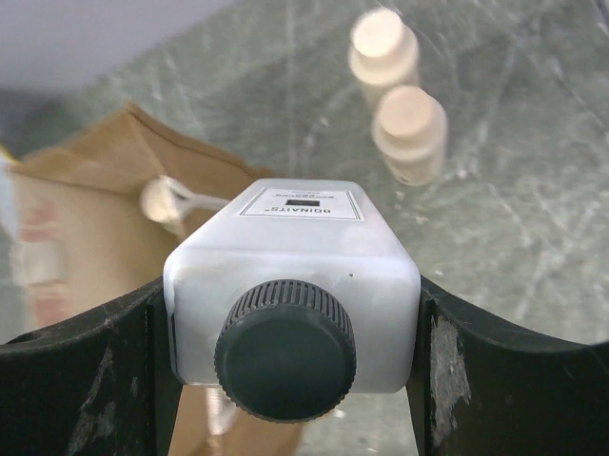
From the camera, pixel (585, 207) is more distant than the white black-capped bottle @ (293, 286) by 31 cm.
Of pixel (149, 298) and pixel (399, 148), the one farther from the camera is pixel (399, 148).
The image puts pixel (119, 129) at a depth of 32 cm.
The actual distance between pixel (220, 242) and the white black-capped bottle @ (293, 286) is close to 3 cm.
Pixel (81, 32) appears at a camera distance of 58 cm.
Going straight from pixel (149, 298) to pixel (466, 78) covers 48 cm.
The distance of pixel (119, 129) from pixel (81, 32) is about 39 cm.
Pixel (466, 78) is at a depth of 46 cm.
